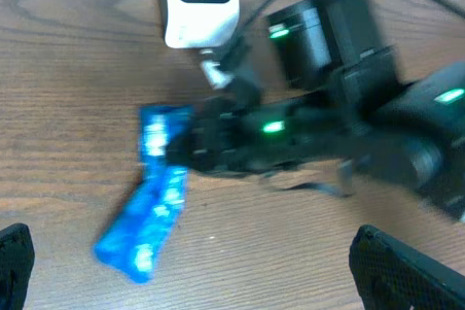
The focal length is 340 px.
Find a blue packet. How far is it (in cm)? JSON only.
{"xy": [129, 246], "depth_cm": 31.6}
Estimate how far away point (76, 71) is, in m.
0.392
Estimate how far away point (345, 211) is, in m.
0.416
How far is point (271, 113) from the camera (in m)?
0.274
